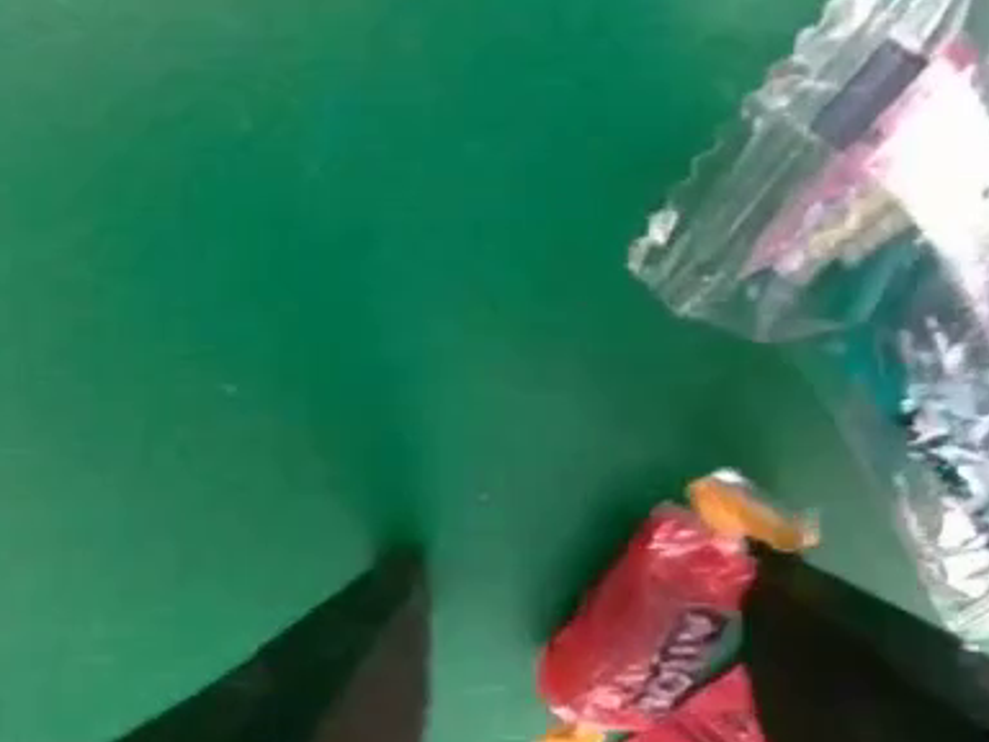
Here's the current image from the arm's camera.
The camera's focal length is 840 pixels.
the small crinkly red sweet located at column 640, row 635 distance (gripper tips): 1.5 centimetres
